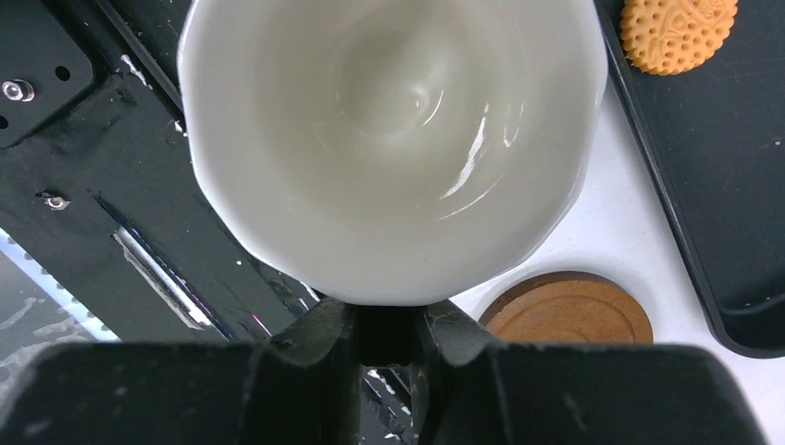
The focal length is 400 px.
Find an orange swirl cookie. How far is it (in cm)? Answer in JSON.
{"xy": [674, 30], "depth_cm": 17.6}
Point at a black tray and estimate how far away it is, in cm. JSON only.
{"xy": [704, 113], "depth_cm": 20.0}
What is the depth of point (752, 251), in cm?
22.8
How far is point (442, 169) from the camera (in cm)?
10.4
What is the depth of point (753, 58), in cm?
19.2
